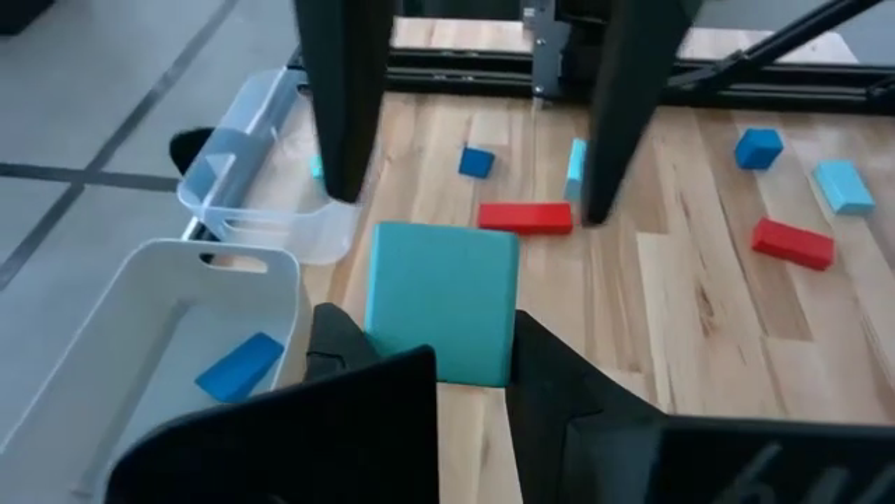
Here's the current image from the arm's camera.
grip width for the teal cube located at (836, 177) (mm) = 39
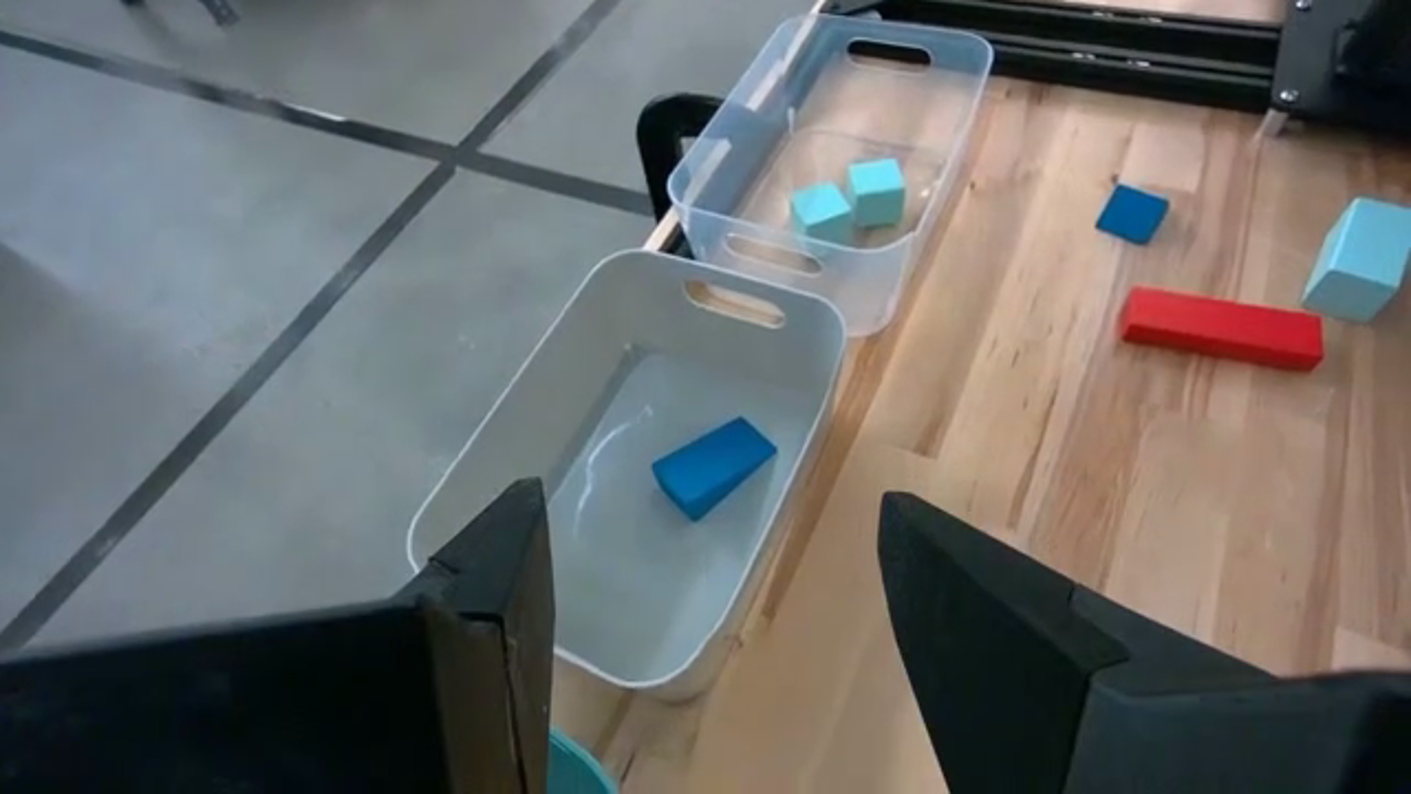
grip width for the red bar located at (1222, 329) (mm) = 31
